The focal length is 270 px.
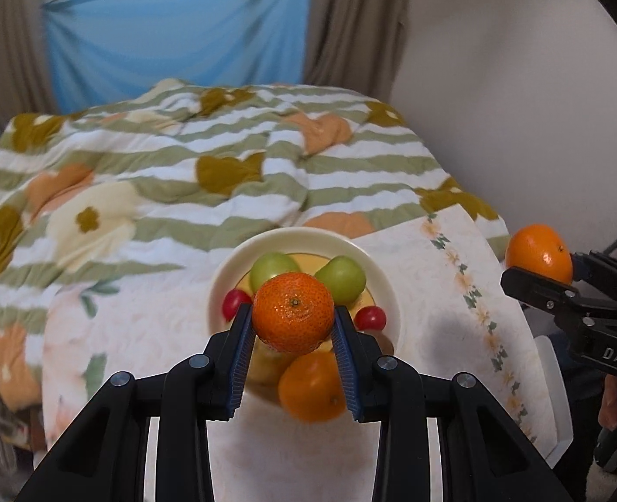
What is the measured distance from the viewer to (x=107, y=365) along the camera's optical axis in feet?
0.685

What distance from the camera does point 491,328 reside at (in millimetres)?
301

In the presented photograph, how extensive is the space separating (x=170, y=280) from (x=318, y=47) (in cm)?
125.6

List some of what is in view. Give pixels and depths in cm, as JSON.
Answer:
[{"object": "mandarin", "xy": [293, 312], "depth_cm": 10.1}]

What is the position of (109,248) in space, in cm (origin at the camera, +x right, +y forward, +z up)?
(-44.5, 48.3, 0.1)

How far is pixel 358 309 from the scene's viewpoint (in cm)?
29.0

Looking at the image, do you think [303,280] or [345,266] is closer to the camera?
[303,280]

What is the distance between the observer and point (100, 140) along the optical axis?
549 millimetres

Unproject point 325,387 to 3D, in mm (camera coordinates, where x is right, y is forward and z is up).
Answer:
(13, 170, -95)

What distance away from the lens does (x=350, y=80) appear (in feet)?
3.920

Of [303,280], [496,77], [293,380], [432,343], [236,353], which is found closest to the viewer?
[236,353]

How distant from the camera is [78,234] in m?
0.460

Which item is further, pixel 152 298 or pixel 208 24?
pixel 208 24

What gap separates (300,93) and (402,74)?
0.528 m

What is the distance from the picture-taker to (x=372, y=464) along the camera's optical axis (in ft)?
0.652

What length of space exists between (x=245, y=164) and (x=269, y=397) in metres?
0.602

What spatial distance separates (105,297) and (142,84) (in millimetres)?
1258

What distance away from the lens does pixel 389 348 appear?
22.0 centimetres
